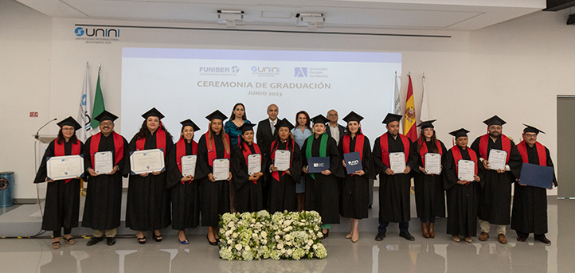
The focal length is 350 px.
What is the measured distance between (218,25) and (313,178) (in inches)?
146

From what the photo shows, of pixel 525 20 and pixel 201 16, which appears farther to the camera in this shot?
pixel 525 20

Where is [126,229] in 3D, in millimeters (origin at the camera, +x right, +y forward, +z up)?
(-2246, 4879, -1298)

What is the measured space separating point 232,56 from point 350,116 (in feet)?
10.1

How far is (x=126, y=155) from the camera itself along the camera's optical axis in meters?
4.49

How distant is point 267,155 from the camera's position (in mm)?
4770

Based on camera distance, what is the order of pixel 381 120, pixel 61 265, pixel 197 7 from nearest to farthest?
pixel 61 265
pixel 197 7
pixel 381 120

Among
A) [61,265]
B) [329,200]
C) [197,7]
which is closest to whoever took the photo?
[61,265]

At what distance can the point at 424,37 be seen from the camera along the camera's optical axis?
705 cm

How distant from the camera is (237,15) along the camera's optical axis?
604cm

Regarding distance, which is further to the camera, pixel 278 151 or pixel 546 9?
pixel 546 9

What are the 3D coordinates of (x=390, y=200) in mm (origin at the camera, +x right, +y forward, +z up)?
(1392, 4727, -860)

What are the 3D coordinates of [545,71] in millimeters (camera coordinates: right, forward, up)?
(5473, 7418, 1383)

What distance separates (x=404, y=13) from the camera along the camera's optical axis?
19.7 ft

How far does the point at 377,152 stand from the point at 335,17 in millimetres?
2825

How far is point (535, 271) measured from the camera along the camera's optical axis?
3.78m

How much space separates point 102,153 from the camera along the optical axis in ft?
14.3

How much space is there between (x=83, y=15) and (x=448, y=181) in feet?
21.7

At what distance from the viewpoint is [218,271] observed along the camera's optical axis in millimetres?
3645

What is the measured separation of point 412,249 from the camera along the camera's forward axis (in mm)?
4414

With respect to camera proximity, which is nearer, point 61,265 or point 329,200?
point 61,265

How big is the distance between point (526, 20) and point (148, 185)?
26.3 ft

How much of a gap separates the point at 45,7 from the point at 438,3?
6.40 metres
